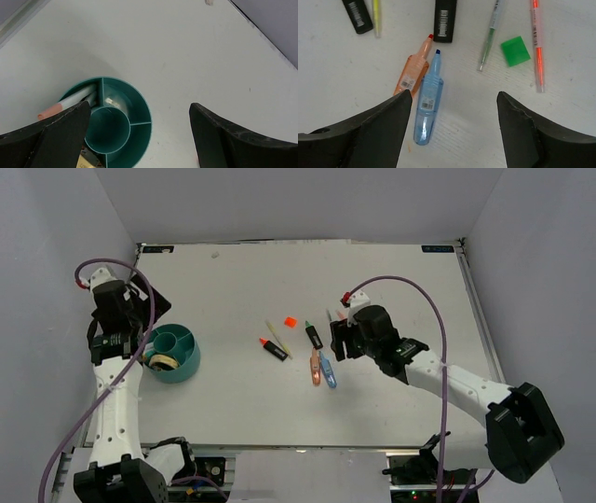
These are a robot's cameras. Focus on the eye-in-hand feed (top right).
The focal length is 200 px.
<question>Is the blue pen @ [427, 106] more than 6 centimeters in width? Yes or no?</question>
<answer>no</answer>
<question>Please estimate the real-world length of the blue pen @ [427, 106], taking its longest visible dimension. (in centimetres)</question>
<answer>11.5 centimeters</answer>
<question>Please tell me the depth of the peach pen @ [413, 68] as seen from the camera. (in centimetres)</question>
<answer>24.5 centimeters</answer>
